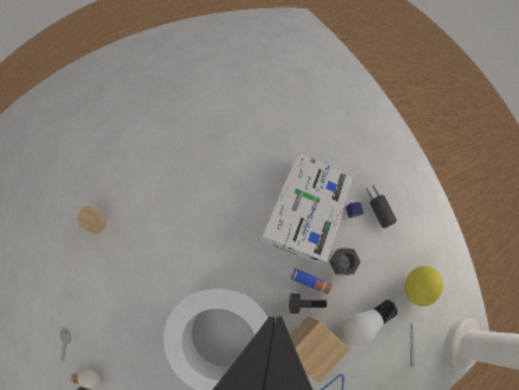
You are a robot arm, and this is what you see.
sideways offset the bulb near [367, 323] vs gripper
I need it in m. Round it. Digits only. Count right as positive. 0.10
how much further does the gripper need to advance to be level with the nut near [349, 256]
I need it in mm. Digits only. 151
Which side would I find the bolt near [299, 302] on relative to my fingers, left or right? right
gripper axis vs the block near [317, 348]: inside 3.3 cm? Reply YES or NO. NO
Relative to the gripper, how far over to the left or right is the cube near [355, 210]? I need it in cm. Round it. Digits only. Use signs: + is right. 9
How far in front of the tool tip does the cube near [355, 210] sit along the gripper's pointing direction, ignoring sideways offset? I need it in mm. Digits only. 160
